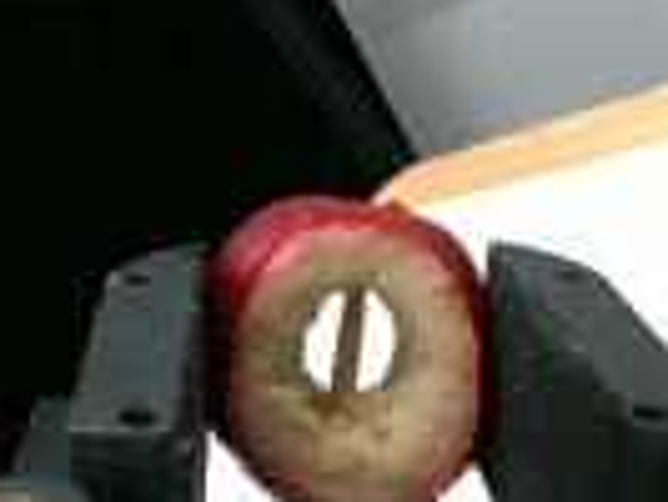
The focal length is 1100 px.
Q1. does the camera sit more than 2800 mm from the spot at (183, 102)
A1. Nope

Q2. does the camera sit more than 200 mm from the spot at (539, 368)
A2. Nope

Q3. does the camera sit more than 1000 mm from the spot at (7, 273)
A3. Yep

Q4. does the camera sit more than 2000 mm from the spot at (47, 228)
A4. Nope

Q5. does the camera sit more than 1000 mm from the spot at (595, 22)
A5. Yep

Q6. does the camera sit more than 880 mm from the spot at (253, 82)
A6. Yep

